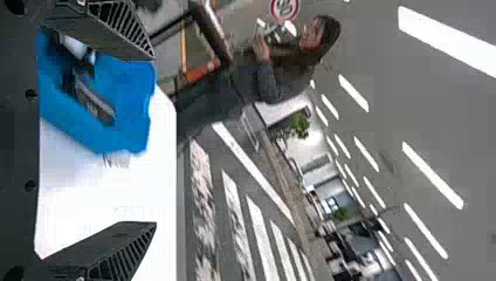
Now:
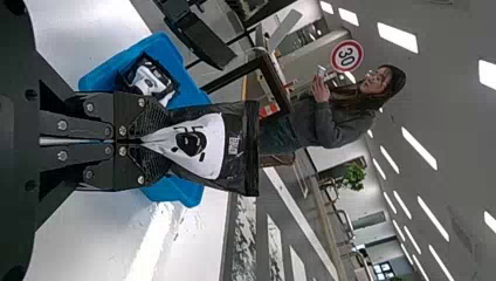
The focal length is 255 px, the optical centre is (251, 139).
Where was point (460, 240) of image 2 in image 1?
[386, 167]
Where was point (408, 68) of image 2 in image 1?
[342, 16]
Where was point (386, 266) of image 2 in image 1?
[332, 201]
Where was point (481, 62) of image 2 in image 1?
[400, 8]
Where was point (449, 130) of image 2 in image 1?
[377, 74]
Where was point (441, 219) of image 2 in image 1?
[373, 154]
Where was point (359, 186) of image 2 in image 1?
[305, 135]
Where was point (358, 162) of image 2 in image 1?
[303, 112]
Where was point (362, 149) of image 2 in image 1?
[305, 100]
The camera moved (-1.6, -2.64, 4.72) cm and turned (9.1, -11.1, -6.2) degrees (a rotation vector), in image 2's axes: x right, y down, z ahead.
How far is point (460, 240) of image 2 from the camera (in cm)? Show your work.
In image 1: (386, 167)
Lens distortion: small
Corrected for the turn = (386, 167) rotated by (-9.1, 11.1, 6.2) degrees = (458, 236)
Parallax in y = 236 − 240 = -4 px, too small to triangulate
Estimated depth ≈ 441.9 cm
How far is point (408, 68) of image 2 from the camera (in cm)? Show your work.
In image 1: (342, 16)
Lens distortion: small
Corrected for the turn = (342, 16) rotated by (-9.1, 11.1, 6.2) degrees = (406, 67)
Parallax in x = 406 − 408 = -2 px, too small to triangulate
Estimated depth ≈ 385.7 cm
